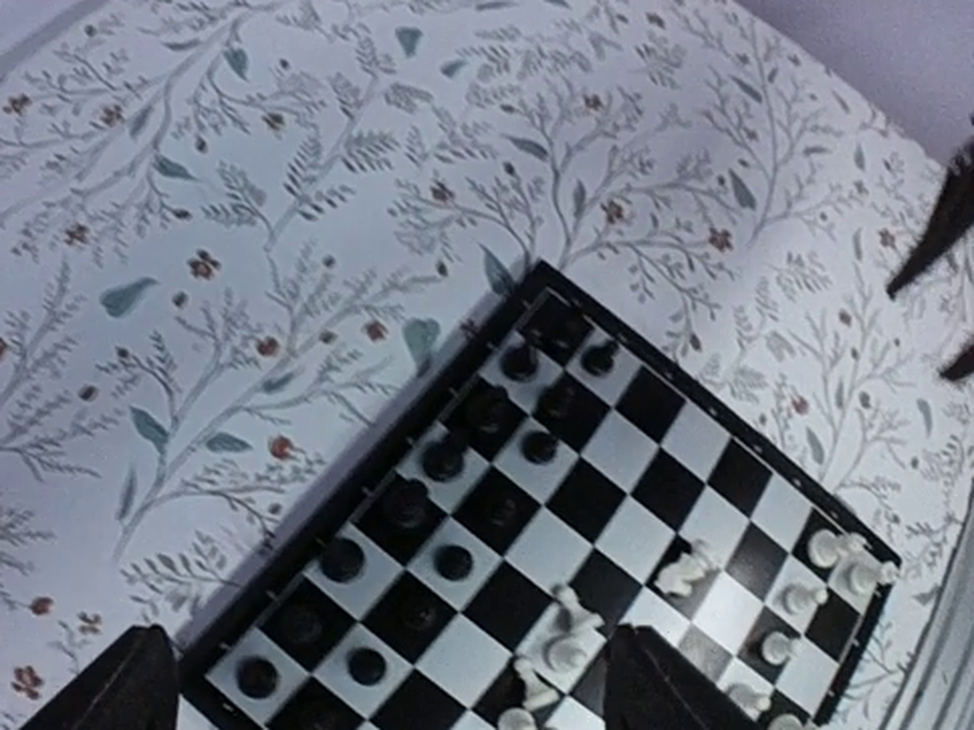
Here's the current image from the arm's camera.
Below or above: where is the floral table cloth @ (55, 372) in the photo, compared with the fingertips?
above

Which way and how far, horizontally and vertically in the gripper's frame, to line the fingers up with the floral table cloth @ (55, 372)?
left 17.5 cm and down 8.1 cm

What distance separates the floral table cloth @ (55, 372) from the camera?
33.2 cm

